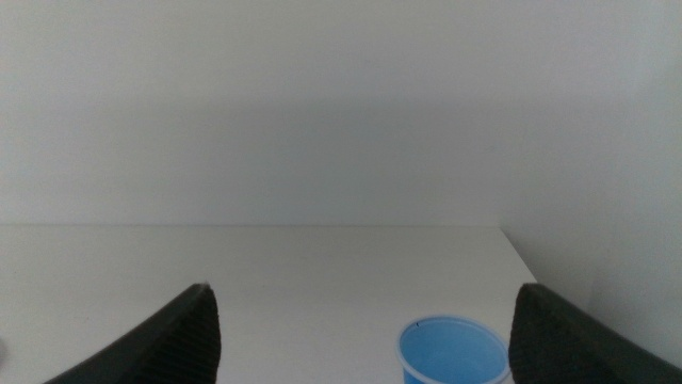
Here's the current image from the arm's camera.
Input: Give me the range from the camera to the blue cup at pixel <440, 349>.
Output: ~34.5 cm
